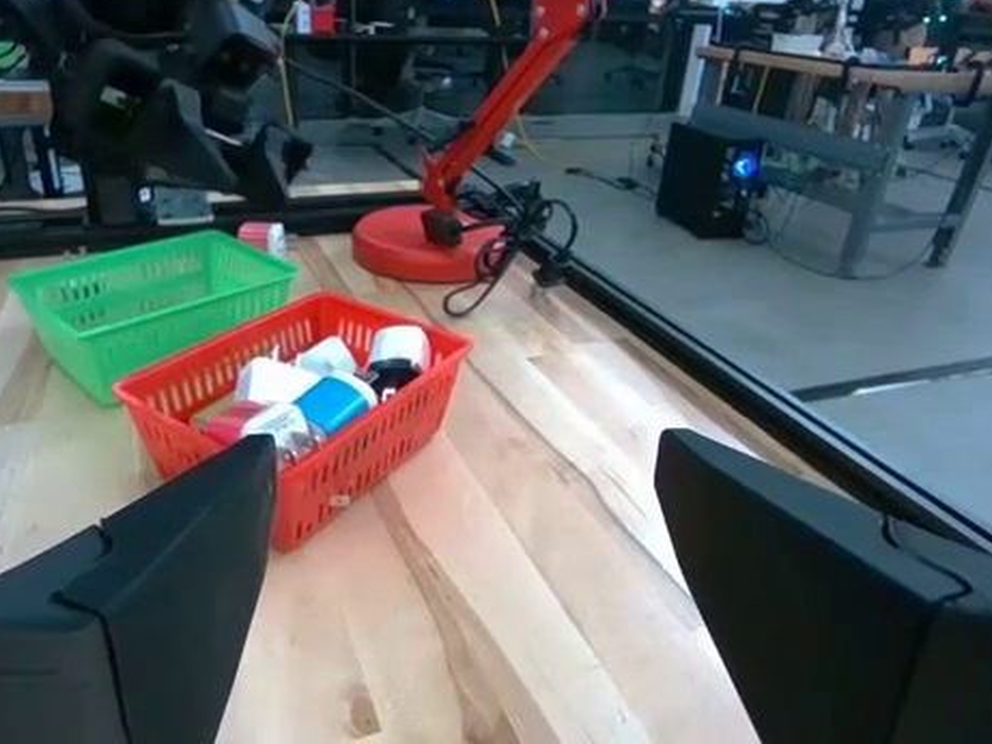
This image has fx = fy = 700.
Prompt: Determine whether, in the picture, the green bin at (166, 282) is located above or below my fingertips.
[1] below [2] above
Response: 2

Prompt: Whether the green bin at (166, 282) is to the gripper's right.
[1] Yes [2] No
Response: 2

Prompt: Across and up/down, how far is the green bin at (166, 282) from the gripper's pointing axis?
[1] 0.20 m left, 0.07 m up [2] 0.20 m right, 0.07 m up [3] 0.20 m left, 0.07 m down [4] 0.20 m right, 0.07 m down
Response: 3

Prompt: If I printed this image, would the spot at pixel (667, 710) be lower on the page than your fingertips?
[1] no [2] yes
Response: 2

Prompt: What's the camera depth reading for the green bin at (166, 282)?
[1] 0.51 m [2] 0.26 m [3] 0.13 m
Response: 1

